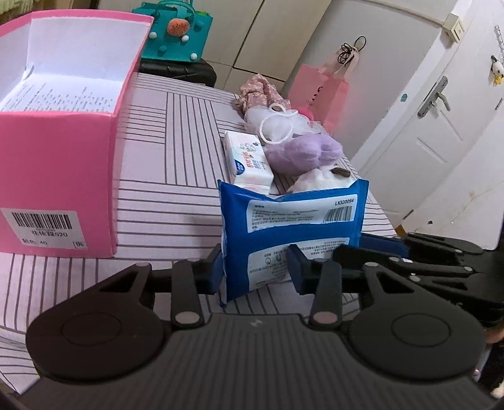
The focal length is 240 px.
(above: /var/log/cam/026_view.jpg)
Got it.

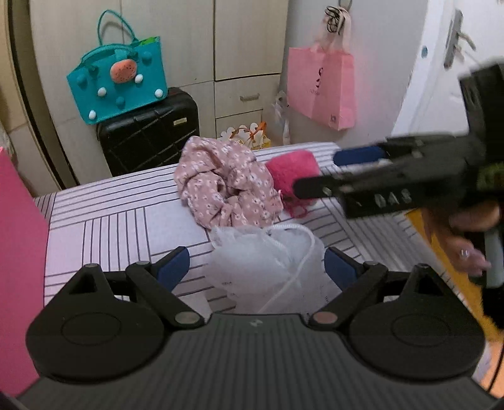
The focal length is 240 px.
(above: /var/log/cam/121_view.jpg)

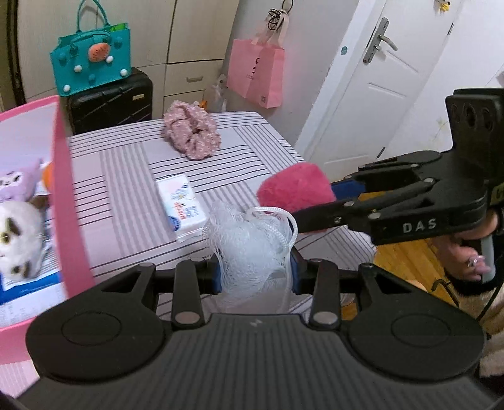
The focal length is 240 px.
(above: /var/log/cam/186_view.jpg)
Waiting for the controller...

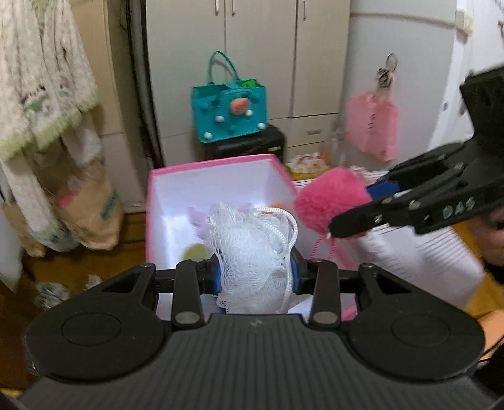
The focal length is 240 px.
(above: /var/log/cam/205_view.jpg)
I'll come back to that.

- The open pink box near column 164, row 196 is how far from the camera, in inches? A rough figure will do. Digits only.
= 15
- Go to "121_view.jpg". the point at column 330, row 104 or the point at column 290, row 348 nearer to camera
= point at column 290, row 348
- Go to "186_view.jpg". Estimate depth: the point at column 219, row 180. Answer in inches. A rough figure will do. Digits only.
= 14
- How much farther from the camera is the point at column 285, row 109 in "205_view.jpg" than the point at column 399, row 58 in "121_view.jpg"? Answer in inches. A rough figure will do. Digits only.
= 27
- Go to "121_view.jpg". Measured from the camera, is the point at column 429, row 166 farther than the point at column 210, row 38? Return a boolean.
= false
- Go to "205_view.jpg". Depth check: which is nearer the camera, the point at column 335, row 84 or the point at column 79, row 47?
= point at column 79, row 47
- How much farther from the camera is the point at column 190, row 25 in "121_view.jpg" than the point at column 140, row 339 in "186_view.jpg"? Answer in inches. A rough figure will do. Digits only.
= 25
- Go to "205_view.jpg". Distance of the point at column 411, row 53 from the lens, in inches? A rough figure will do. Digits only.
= 28
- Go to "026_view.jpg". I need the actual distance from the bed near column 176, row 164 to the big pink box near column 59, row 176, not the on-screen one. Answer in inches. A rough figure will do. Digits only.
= 6
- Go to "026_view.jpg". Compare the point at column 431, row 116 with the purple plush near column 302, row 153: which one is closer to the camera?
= purple plush near column 302, row 153
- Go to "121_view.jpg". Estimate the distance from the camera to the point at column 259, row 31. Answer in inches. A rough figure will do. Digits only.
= 33
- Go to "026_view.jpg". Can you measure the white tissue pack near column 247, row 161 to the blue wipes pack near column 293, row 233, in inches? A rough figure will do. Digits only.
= 5
